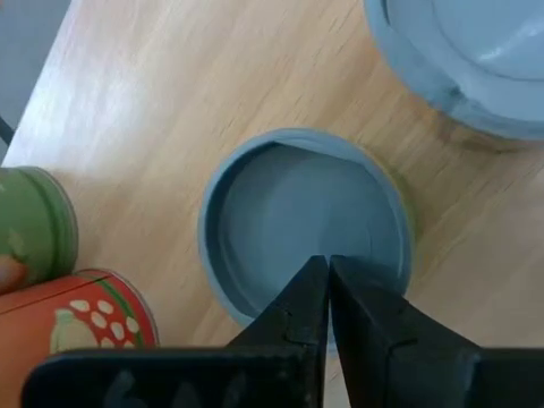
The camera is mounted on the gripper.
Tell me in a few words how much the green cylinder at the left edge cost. Can't tell from the photo.
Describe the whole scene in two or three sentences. A light wooden surface is seen from above, with a round blue-grey item near the middle and a similar one partly in view at the top right. At the left edge are a green cylinder and a red-orange one with pale oval shapes printed on it. Black gripper fingers reach in from the bottom of the view.
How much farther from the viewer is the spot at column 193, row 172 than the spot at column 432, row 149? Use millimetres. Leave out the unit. 38
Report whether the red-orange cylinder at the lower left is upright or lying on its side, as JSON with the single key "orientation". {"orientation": "lying on its side"}
